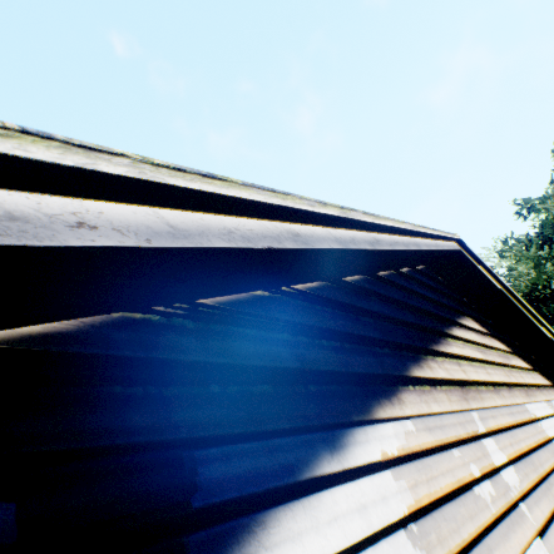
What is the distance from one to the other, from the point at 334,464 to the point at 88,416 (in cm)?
103

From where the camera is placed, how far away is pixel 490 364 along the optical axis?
475cm

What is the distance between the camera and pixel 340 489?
1.63m

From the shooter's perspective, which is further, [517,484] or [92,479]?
[517,484]

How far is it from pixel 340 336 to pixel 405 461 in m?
0.79

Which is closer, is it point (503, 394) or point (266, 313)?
point (266, 313)

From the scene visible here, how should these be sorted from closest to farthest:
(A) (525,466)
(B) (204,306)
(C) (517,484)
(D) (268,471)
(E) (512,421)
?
(D) (268,471), (B) (204,306), (C) (517,484), (A) (525,466), (E) (512,421)

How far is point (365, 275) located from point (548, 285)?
61.2 meters

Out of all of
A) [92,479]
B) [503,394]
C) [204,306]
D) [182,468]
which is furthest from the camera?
[503,394]

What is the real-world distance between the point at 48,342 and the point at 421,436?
6.89 feet

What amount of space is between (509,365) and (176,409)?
5.60 m

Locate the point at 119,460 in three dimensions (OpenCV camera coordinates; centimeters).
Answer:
(-43, 51, 113)

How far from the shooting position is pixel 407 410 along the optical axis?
248cm

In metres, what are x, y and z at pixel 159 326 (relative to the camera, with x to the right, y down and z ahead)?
(-0.43, 0.19, 1.54)

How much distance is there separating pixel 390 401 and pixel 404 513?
0.69 metres

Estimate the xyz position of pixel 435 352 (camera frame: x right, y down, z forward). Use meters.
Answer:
(1.46, 0.70, 3.56)

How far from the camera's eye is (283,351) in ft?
6.49

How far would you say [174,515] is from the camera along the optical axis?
1.13 meters

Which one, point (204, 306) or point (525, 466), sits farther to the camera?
point (525, 466)

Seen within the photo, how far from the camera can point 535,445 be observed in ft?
12.9

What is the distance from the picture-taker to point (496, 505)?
8.17ft

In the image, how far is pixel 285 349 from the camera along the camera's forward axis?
6.56 feet

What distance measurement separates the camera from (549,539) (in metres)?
2.72
